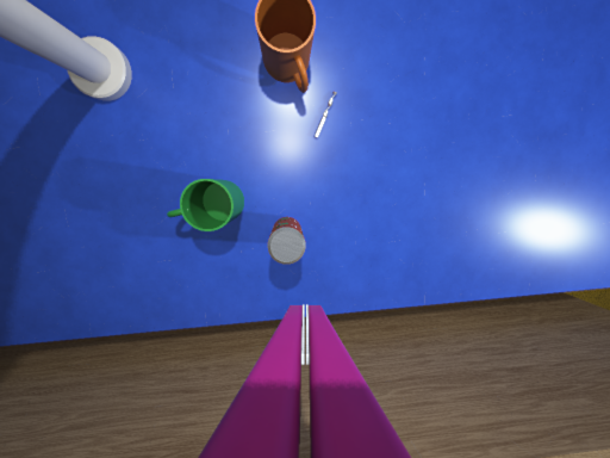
> Between the mug @ x=210, y=204 and the spot at x=190, y=198, how far is it?
About 0.071 meters.
> Between the spot at x=159, y=340 and the can @ x=286, y=241, how far is it?
About 0.440 meters.
> Between the spot at x=26, y=262 and the spot at x=266, y=253, how far is it?
About 0.426 meters.
> Between the spot at x=8, y=228 and the spot at x=423, y=47, how far is it?
About 0.786 meters.
> Which has more distance from the camera: the can @ x=286, y=241 or the mug @ x=210, y=204?
The mug.
> Camera distance of the spot at x=190, y=198?
About 0.427 meters.
